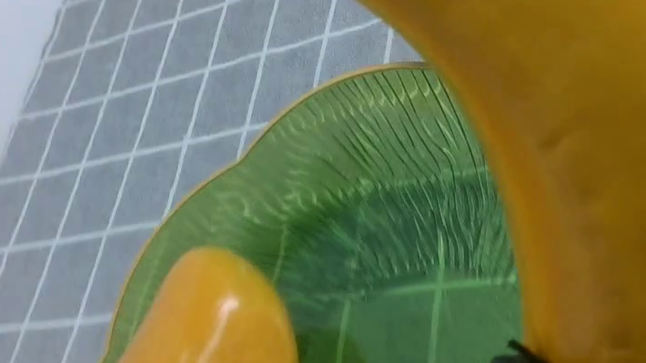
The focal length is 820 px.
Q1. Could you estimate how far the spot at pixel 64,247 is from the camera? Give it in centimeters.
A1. roughly 46.7 cm

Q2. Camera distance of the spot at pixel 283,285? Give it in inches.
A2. roughly 13.6 in

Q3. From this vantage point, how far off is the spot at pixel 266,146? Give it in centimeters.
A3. roughly 35.6 cm

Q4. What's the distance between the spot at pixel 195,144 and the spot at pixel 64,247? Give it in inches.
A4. roughly 3.8 in

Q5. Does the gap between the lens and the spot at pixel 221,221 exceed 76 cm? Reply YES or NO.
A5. NO

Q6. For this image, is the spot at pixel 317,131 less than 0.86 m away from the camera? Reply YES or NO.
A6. YES

